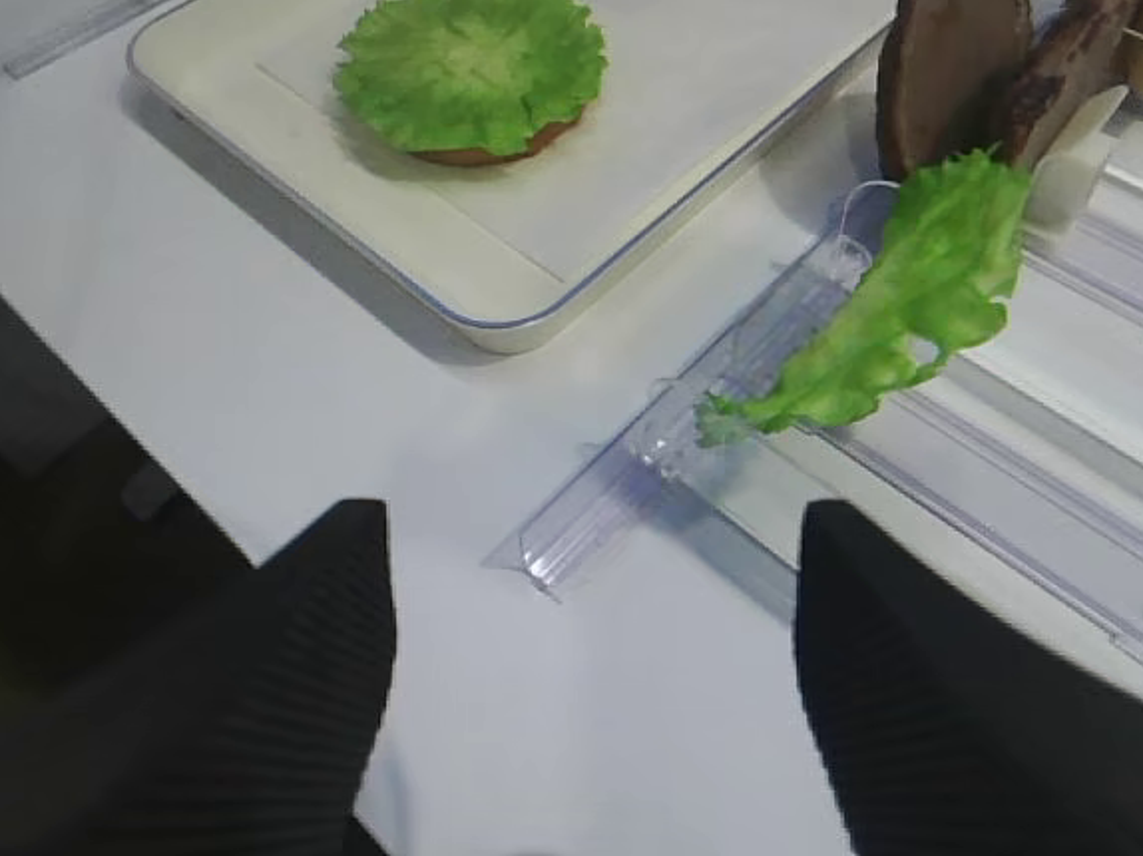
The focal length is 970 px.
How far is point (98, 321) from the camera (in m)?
0.368
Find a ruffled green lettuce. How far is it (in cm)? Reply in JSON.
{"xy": [462, 64], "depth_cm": 41.7}
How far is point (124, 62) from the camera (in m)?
0.462
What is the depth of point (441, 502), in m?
0.317
